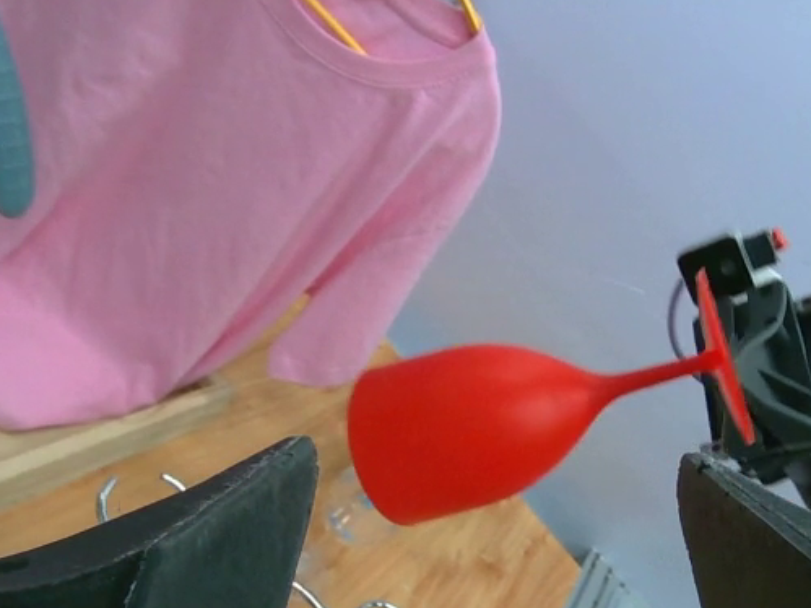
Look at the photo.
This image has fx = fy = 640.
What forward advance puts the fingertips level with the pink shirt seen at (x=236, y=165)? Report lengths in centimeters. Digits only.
34.9

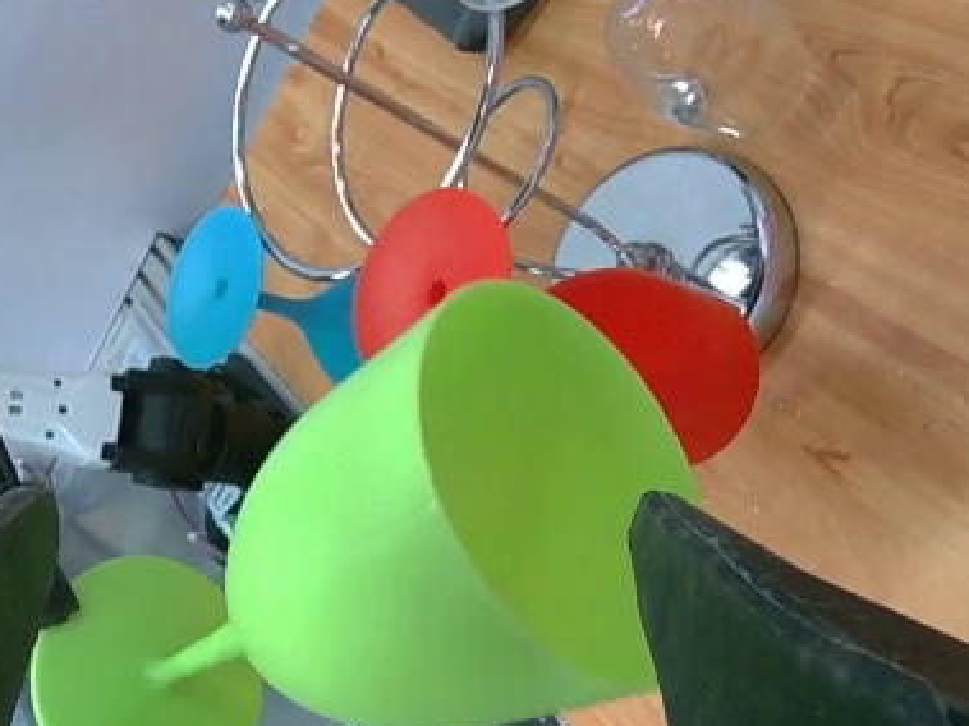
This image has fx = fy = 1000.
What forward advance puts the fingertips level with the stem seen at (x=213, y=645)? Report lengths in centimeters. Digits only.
3.8

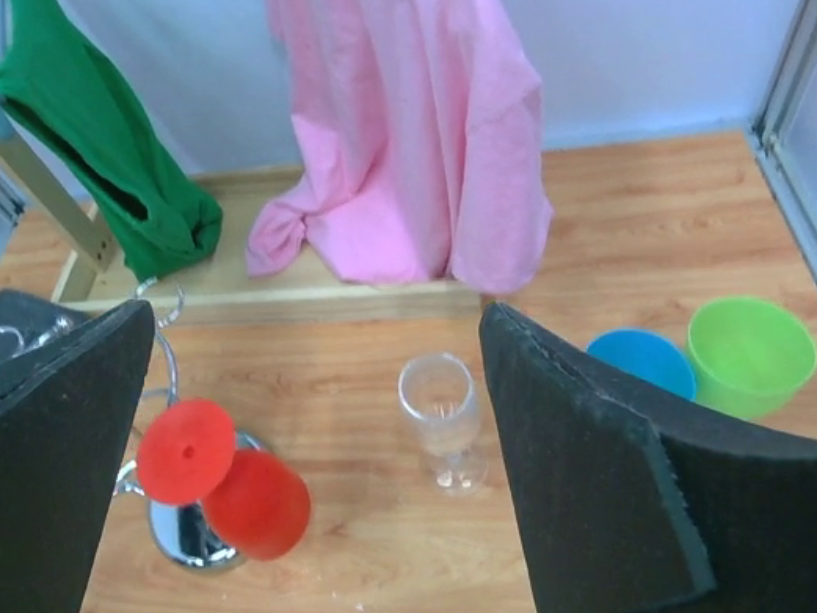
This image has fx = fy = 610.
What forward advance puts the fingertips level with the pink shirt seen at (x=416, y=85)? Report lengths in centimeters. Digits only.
34.6

